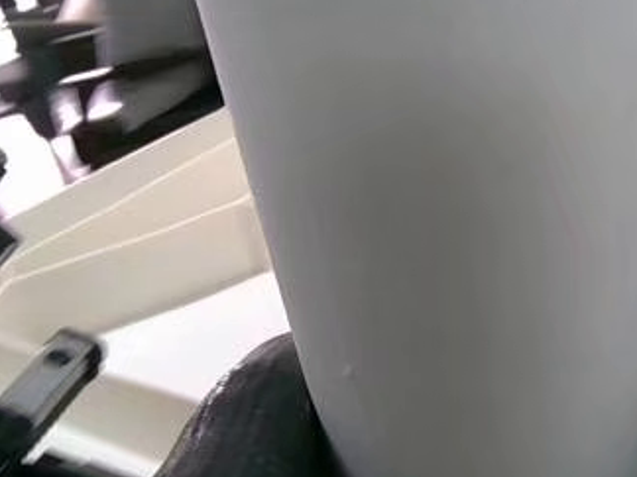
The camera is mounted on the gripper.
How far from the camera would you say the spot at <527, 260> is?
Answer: 59 millimeters
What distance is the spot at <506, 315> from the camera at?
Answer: 60 millimeters
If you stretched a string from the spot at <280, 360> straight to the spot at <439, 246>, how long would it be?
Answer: 25 millimeters
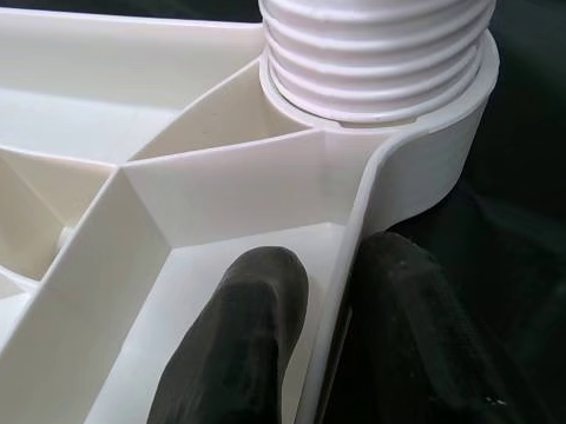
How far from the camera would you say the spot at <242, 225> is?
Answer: 133 millimeters
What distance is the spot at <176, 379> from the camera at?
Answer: 63 millimeters
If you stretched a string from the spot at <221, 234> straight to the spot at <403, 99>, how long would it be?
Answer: 63 millimeters
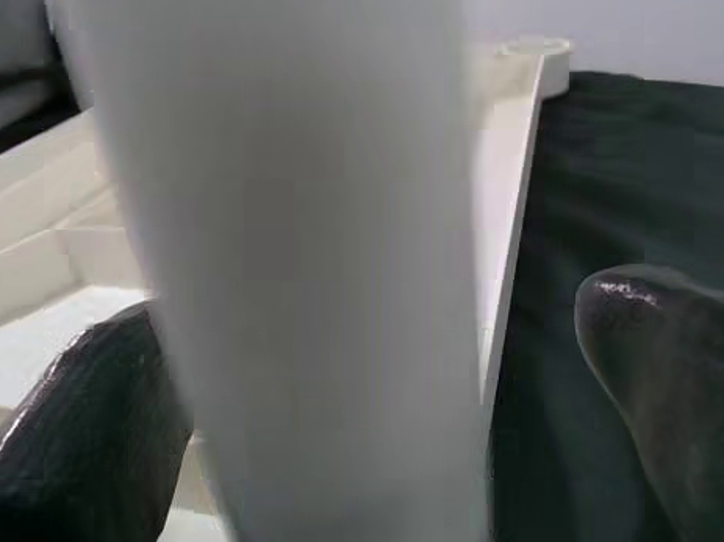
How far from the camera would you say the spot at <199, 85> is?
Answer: 62 millimeters
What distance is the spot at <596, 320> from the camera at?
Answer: 96 millimeters
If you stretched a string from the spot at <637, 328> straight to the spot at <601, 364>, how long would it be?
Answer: 11 millimeters
